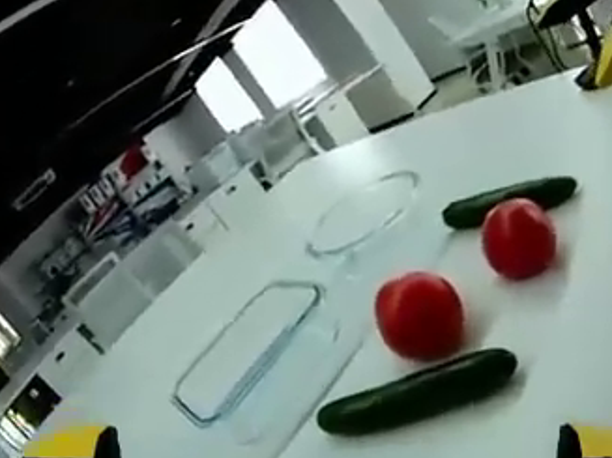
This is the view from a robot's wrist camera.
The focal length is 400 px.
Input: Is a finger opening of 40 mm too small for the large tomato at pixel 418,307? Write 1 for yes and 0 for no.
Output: 1
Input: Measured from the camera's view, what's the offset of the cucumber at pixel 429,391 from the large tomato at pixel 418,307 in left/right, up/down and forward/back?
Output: Right: 3 mm, down: 54 mm, back: 38 mm.
